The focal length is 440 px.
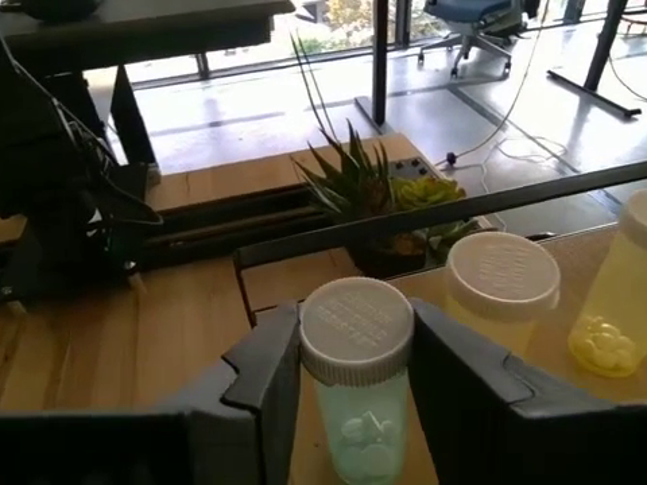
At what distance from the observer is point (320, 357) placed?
0.088 m

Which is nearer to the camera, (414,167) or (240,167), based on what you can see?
(414,167)

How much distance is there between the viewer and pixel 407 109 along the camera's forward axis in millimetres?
2650

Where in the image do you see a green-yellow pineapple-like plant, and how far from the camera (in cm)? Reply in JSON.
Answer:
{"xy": [375, 189], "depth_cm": 33.6}

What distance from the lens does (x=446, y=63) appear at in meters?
3.216

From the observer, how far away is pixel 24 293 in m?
0.372

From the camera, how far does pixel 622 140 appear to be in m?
2.251

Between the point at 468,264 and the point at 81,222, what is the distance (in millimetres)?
383

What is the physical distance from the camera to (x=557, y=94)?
8.927ft

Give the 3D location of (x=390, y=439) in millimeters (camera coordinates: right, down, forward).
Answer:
(16, 48, 106)

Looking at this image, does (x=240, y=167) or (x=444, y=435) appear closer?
(x=444, y=435)

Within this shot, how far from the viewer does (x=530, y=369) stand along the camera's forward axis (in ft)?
0.230

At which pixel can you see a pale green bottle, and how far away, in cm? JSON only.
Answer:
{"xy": [357, 403], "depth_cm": 9.2}

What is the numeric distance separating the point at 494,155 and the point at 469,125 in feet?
1.112

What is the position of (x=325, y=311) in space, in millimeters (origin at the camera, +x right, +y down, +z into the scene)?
(0, 15, 96)

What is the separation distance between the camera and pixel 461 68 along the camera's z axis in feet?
10.351

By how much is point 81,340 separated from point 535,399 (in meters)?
0.383

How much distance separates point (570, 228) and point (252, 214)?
1.658m
